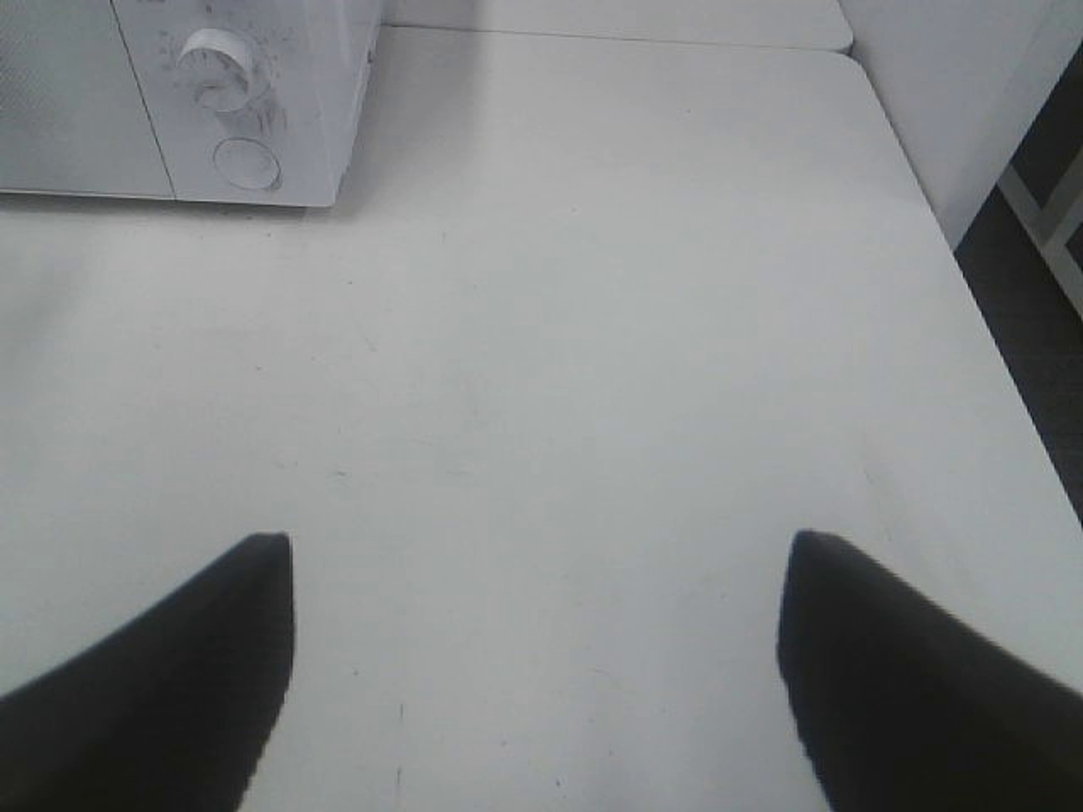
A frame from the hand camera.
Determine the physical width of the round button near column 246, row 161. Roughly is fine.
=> 4 cm.
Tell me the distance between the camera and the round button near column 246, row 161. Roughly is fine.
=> 48 cm.
